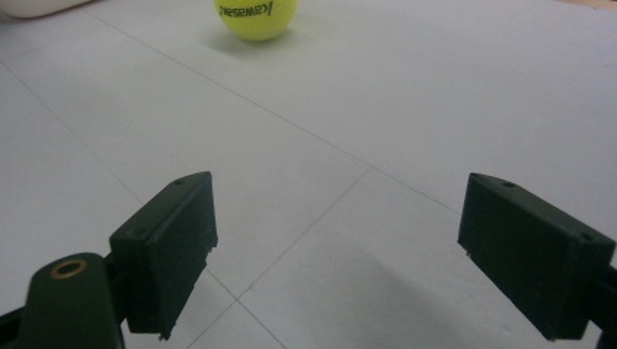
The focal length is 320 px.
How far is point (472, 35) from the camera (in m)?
0.266
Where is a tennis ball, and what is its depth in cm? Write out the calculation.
Position in the image: (258, 18)
Edges: (223, 20), (290, 20)
Size in pixels = 290 - 223 = 67 px
True size ≈ 5.2 cm
Distance = focal length * true size / size in pixels = 320 * 5.2 / 67 = 24.8 cm
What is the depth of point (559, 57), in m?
0.238
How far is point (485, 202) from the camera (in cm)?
8.6
